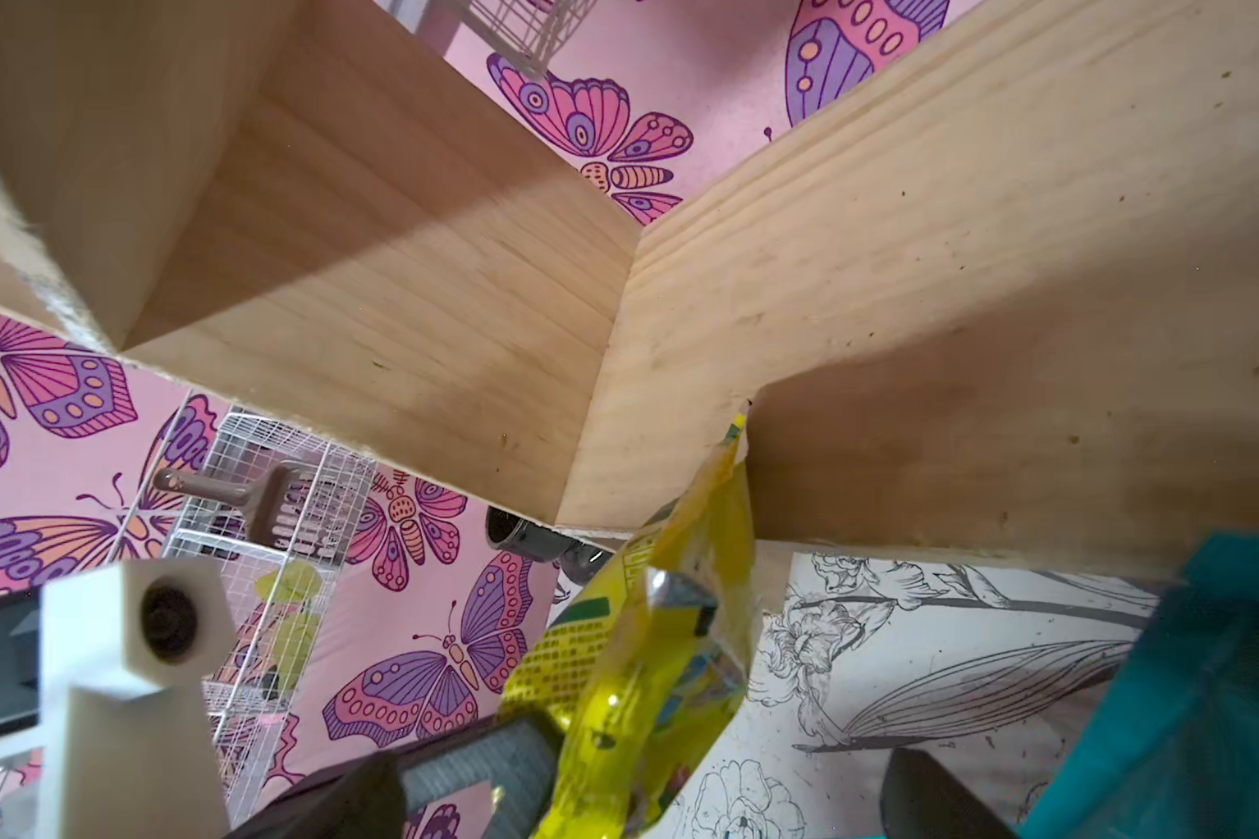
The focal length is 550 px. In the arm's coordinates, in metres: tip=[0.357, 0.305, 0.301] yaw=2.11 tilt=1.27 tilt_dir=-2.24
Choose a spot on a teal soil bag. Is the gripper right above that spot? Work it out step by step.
Teal soil bag: at (1243, 812)
Spot straight below the gripper: (887, 824)
Gap right in the picture ~ 0.067 m
Gap up in the picture ~ -0.004 m
Picture right, in the arm's axes = (cos(yaw), sin(yaw)) = (cos(2.11), sin(2.11)) = (-0.513, 0.858)
Picture up, in the arm's axes = (-sin(yaw), cos(yaw)) = (-0.858, -0.513)
Move = gap right * picture right + gap up * picture up = 0.067 * (-0.513, 0.858) + (-0.004) * (-0.858, -0.513) = (-0.031, 0.060) m
New position = tip + move = (0.357, 0.305) + (-0.031, 0.060) = (0.326, 0.365) m
Distance to move = sqrt((-0.031)**2 + 0.060**2) = 0.068 m
Lined up (within 0.02 m)? 0.068 >= 0.02, so no
